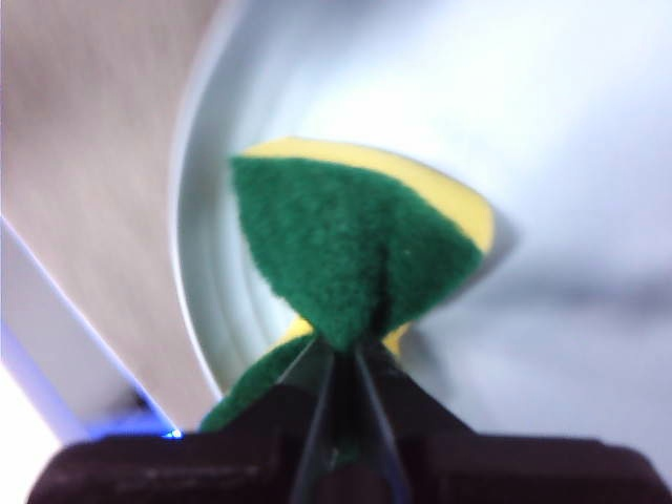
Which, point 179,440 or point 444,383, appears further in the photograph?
point 444,383

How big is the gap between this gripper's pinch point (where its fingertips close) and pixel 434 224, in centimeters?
5.3

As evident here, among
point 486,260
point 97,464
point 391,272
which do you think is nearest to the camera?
point 97,464

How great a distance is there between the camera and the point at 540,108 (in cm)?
14.5

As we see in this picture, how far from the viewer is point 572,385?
0.569 ft

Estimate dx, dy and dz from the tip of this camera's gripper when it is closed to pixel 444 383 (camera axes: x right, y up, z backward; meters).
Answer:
(0.040, -0.026, -0.073)

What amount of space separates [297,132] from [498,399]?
130 mm

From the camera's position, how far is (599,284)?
0.157m

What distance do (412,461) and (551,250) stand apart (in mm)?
115

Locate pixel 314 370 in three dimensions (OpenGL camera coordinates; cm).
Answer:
(-0.7, -2.6, -10.4)

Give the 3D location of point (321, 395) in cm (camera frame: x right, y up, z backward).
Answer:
(-0.4, -2.9, -9.4)

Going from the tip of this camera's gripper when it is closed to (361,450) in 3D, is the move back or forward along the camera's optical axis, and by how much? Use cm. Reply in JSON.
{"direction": "back", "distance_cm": 1.9}

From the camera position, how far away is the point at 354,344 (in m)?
0.119

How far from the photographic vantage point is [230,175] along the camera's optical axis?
0.171 meters

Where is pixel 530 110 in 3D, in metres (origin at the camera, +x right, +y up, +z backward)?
(0.057, 0.043, -0.146)

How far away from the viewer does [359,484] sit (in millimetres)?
74

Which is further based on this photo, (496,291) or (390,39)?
(496,291)

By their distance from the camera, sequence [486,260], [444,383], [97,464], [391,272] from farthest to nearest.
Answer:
1. [444,383]
2. [486,260]
3. [391,272]
4. [97,464]

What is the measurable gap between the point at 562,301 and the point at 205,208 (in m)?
0.142

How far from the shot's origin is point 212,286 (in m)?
0.209

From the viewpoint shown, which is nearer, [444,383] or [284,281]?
[284,281]

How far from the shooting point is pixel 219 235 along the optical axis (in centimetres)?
20.6

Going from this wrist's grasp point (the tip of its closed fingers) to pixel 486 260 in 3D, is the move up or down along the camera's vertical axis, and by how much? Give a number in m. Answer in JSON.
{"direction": "up", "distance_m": 0.026}

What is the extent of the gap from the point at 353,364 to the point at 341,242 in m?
0.040

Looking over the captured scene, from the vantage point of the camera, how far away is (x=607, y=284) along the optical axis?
15.6cm

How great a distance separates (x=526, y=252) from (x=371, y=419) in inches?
3.78

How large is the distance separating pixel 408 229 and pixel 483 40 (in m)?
0.060
